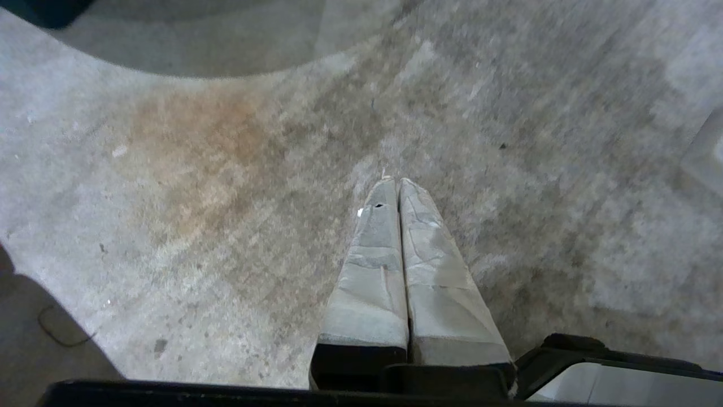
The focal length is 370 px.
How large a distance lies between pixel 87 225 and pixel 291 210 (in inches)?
13.67

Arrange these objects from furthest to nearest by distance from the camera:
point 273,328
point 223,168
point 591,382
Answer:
point 223,168, point 273,328, point 591,382

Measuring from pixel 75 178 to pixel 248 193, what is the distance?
0.30m

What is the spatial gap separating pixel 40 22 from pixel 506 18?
855mm

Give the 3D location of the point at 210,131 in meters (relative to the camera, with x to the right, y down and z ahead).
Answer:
(-0.271, -0.140, 0.652)

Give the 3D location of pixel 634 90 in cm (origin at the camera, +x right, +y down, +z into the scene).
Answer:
(52.2, -22.9, 69.0)

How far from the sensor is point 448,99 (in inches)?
26.61

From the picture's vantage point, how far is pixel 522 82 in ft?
2.25

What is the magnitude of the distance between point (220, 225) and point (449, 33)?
22.00 inches

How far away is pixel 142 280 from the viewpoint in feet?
1.98

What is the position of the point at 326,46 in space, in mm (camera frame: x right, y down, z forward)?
(-66, -308, 687)

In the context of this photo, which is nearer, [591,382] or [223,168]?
[591,382]

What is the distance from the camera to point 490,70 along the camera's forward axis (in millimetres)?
688

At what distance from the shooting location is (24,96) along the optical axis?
0.65 meters

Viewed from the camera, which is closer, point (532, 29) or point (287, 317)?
point (287, 317)

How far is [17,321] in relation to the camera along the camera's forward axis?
0.59 m

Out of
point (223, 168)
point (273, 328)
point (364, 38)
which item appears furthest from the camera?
point (364, 38)

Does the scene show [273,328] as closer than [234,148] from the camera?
Yes

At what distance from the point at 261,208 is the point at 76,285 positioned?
1.073 ft

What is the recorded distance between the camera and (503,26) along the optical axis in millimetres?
705

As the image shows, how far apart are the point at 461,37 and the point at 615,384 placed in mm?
613

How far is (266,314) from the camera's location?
1.971 feet

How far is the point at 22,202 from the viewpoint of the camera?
0.62 m
